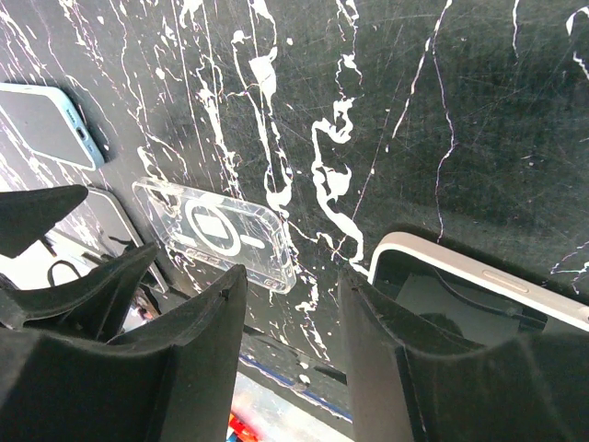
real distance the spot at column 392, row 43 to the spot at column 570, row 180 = 77 mm
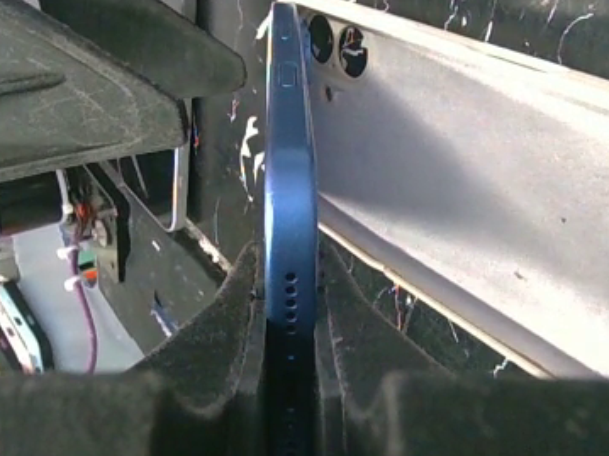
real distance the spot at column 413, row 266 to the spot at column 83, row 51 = 118 mm
